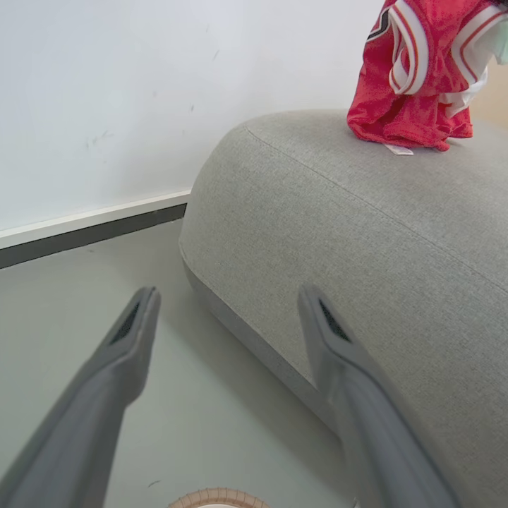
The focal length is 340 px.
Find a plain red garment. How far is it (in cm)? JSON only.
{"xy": [425, 51], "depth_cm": 33.7}
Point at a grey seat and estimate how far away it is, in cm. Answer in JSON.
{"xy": [463, 248], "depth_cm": 31.3}
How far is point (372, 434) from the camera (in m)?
0.065
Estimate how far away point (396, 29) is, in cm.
34.7
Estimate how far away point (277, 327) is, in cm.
43.2
